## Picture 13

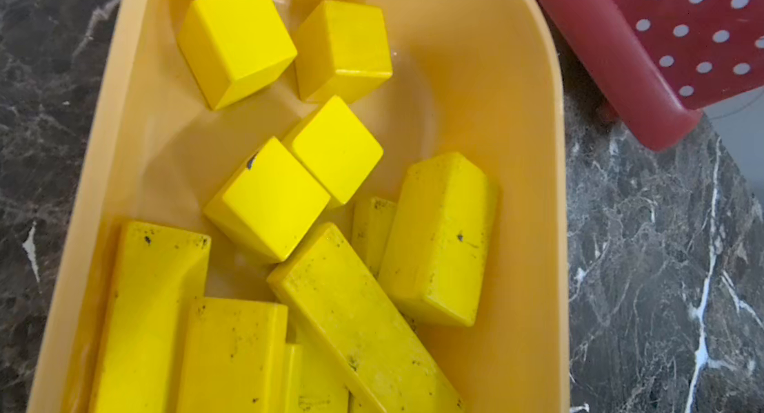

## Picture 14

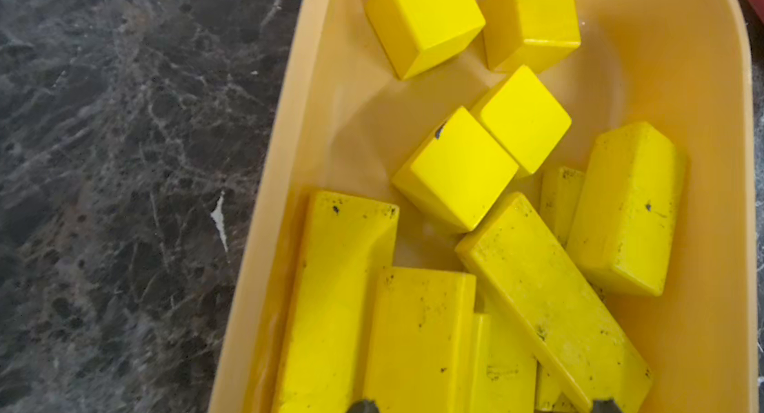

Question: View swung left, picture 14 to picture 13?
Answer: No

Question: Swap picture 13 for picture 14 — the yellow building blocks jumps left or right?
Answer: Right

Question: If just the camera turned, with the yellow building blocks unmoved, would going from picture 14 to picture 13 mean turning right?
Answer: Yes

